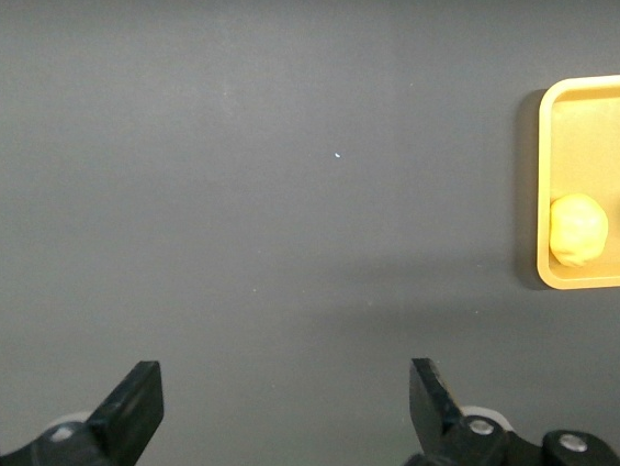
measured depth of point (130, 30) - 536 mm
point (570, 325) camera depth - 587 mm
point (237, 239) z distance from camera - 580 mm
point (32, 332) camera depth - 615 mm
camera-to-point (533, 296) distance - 581 mm
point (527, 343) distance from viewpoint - 594 mm
